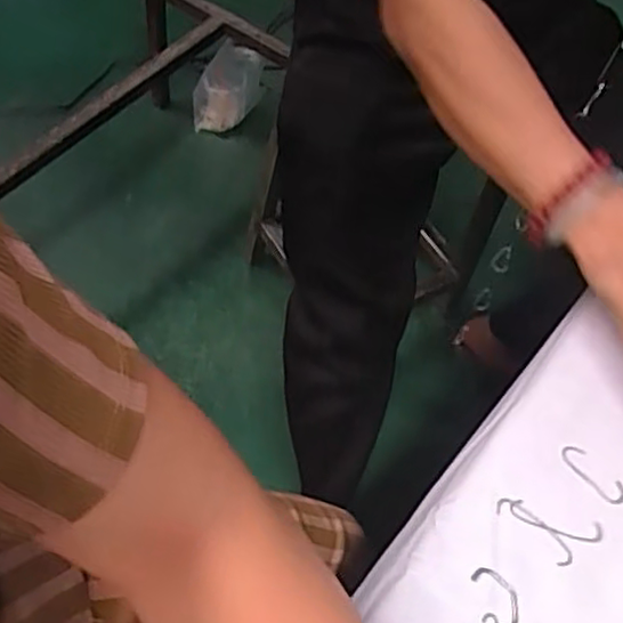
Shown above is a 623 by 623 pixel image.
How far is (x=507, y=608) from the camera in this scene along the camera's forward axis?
433 mm

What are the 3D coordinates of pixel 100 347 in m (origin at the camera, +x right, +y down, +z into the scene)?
(-0.077, 0.013, 0.269)

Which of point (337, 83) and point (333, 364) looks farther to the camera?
point (333, 364)

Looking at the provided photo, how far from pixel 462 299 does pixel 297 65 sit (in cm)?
66.1

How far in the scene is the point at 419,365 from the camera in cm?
134.7

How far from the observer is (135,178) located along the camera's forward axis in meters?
1.545

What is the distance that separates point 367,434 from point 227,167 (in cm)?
82.3

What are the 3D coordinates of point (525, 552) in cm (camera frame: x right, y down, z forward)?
(12.6, 14.2, 45.2)

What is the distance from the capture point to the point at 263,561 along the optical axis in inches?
11.49

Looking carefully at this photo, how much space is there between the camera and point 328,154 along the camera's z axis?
2.750 feet

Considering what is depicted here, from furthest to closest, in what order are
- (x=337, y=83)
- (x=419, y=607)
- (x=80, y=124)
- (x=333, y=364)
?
(x=80, y=124) → (x=333, y=364) → (x=337, y=83) → (x=419, y=607)

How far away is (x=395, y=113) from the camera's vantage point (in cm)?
78.1

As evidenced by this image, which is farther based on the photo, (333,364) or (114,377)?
(333,364)

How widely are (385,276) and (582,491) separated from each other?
461 mm

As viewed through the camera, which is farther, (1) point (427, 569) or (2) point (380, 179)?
(2) point (380, 179)

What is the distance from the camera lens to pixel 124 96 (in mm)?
1239

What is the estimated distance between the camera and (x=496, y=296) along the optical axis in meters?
1.150

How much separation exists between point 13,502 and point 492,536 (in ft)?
0.984

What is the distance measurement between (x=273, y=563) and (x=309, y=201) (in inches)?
24.80

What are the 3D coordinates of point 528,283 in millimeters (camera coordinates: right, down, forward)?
(317, -42, 1108)

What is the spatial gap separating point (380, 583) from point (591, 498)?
0.145m

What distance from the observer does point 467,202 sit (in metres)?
1.303

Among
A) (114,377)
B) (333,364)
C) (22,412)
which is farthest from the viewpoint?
(333,364)
